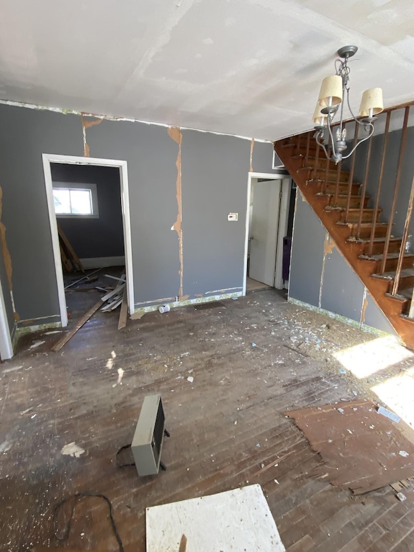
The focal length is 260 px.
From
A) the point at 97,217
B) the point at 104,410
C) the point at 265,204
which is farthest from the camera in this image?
the point at 97,217

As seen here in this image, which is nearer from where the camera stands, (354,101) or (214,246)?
(354,101)

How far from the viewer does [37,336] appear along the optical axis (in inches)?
125

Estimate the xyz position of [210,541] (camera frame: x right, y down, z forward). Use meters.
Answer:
(0.02, 1.25, 1.23)

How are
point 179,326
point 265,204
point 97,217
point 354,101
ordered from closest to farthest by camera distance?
point 354,101 → point 179,326 → point 265,204 → point 97,217

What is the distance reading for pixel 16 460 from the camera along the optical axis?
162 centimetres

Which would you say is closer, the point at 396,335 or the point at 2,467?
the point at 2,467

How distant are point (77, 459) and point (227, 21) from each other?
9.04ft

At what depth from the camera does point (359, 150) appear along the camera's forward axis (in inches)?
154

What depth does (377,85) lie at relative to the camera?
2.26 metres

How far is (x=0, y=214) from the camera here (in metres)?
2.88

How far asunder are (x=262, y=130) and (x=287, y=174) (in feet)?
3.52

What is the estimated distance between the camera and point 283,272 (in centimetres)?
493

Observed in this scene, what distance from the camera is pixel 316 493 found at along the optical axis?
144 centimetres

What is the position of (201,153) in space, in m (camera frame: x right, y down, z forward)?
(-0.08, -1.78, 3.79)

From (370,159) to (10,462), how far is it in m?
5.11

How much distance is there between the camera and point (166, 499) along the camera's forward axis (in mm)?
1408

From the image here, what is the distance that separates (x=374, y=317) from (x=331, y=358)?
972 millimetres

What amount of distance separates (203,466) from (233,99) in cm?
305

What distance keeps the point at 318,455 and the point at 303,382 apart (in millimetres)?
747

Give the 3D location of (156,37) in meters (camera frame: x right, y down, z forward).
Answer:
(-0.31, -1.49, 1.64)

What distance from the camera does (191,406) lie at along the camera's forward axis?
81.7 inches

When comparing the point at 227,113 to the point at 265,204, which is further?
the point at 265,204
